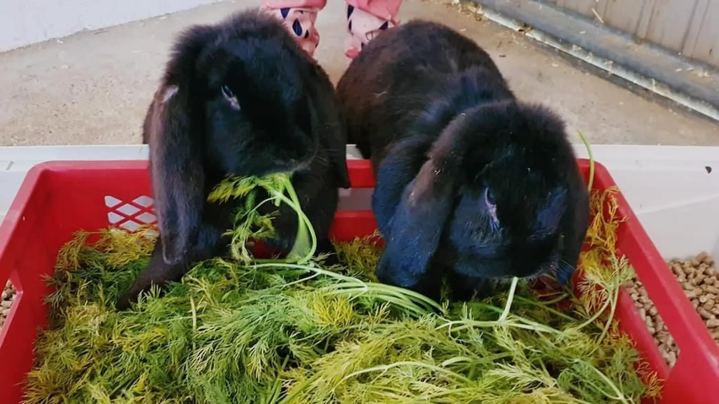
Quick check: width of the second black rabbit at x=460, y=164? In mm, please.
About 167mm
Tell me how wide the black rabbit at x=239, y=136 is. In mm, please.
About 175mm
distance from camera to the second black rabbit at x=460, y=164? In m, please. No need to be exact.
About 0.88m
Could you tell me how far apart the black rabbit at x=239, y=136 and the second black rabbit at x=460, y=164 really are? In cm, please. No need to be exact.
About 18cm
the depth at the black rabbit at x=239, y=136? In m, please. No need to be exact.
About 0.90m
